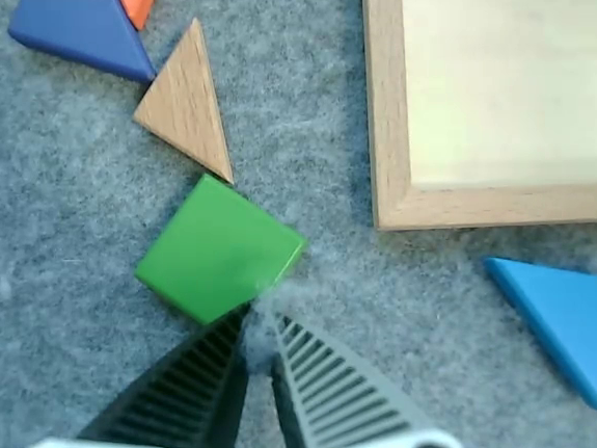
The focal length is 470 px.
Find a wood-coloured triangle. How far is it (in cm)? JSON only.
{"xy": [187, 108], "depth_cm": 13.4}
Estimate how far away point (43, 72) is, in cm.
14.7
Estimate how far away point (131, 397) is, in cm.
8.9
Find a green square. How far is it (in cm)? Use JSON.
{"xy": [220, 249], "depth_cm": 12.9}
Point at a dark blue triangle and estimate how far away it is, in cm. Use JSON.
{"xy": [83, 29], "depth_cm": 13.7}
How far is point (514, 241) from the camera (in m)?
0.134
